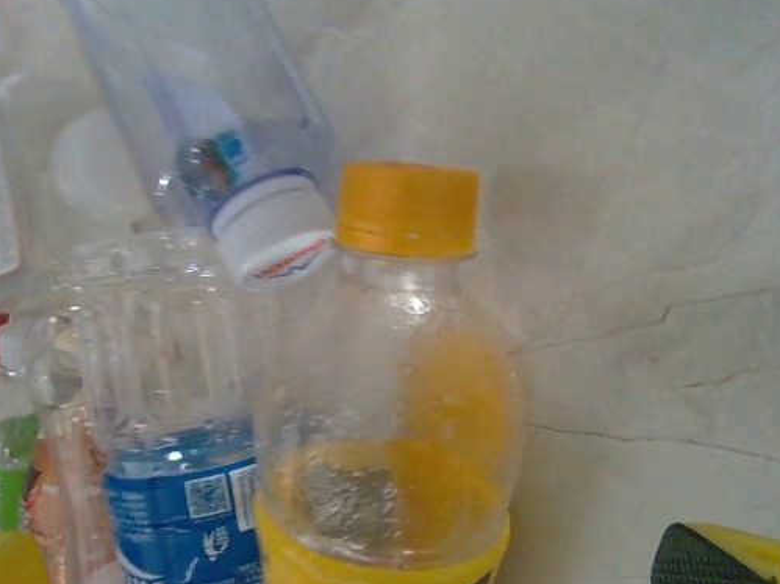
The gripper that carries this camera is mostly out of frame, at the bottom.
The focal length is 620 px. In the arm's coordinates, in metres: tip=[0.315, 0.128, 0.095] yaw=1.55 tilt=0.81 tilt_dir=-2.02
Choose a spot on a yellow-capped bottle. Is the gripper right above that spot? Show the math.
Yellow-capped bottle: pixel (390, 416)
Spot straight below the gripper: (572, 436)
Offset right in the picture ≈ -0.022 m
Offset up in the picture ≈ 0.010 m
Picture right, in the arm's axes = (cos(yaw), sin(yaw)) = (cos(1.55), sin(1.55)) = (0.021, 1.000)
Picture up, in the arm's axes = (-sin(yaw), cos(yaw)) = (-1.000, 0.021)
Move = offset right * picture right + offset up * picture up = -0.022 * (0.021, 1.000) + 0.010 * (-1.000, 0.021) = (-0.010, -0.022) m
Goal = tip + move = (0.315, 0.128) + (-0.010, -0.022) = (0.305, 0.106) m
Length of the move = sqrt((-0.010)^2 + (-0.022)^2) = 0.024 m
Lined up (within 0.02 m)? 0.024 >= 0.02, so no
